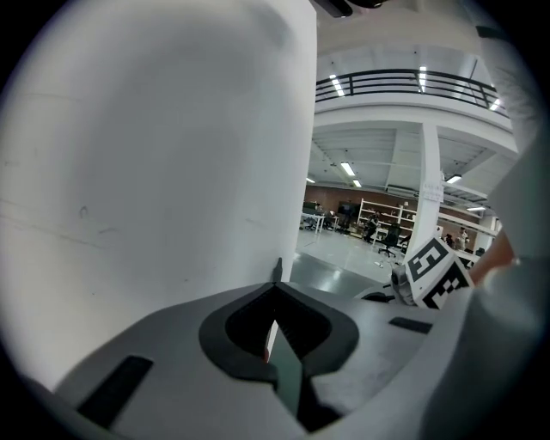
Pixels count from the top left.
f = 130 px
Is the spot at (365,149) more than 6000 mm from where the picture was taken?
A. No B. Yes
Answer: A. No
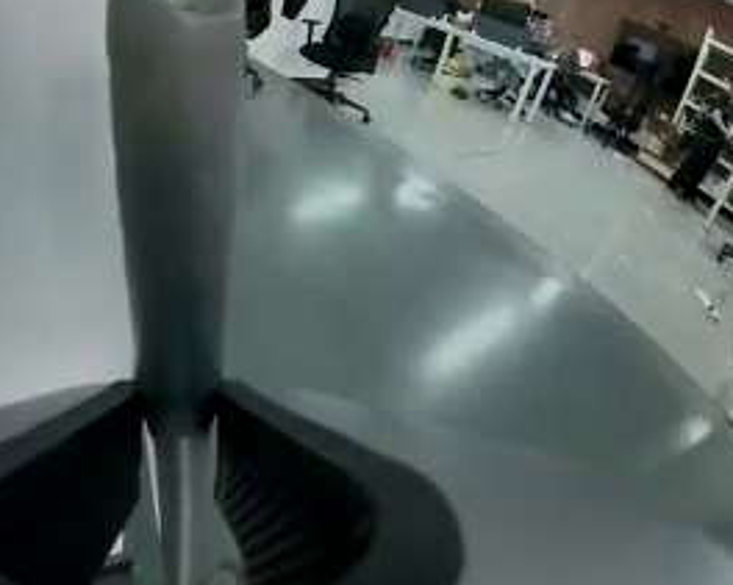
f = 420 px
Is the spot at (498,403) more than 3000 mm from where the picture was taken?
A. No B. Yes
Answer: A. No
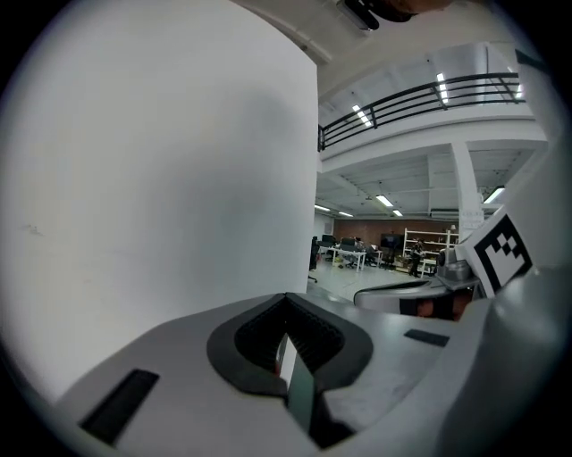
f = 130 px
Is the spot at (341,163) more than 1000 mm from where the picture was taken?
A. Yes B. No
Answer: A. Yes
